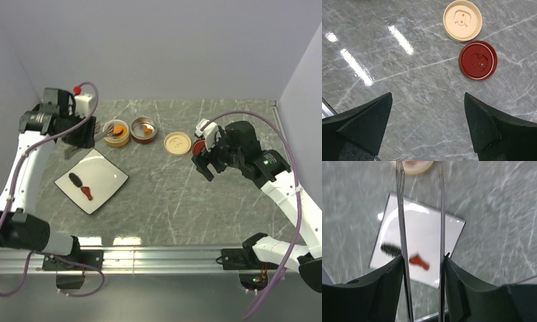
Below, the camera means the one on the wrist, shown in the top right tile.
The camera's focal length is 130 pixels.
How far is the cream lid at column 462, row 20 from the end of the gripper fingers? Measure in cm. Number only.
Answer:
32.2
